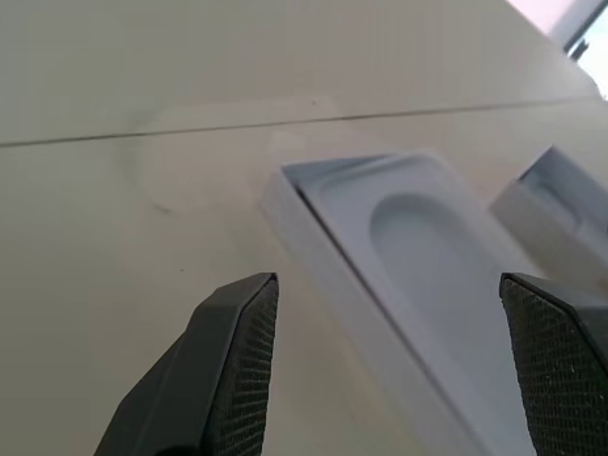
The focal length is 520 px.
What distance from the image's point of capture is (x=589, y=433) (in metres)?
0.064

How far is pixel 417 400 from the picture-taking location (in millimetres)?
190

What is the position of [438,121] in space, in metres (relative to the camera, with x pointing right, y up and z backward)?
(0.100, 0.080, -0.382)

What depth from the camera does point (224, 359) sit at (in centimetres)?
6.8

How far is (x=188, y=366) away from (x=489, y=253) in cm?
21.3

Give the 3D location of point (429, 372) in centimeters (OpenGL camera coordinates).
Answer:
(4.8, -5.6, -19.4)

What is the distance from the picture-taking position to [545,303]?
0.080 metres

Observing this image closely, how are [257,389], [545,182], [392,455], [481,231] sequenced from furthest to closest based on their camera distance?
[545,182] > [481,231] > [392,455] > [257,389]

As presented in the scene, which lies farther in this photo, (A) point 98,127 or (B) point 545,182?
(B) point 545,182

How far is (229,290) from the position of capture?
0.088 metres

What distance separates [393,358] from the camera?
0.196 metres

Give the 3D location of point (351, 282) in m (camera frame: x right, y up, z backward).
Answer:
(0.019, -0.022, -0.203)

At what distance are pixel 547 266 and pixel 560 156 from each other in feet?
0.359

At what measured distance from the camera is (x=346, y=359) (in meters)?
0.194

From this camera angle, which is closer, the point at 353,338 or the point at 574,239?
the point at 353,338

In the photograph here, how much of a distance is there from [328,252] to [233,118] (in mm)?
107

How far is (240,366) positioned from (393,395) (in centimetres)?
13.2

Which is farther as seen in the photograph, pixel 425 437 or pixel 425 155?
pixel 425 155

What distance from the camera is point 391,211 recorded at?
0.252 m

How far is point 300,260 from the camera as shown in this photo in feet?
0.720

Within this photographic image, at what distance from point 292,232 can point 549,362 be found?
152mm

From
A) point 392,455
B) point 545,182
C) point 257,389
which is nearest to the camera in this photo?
point 257,389

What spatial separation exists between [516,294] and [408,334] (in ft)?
0.353
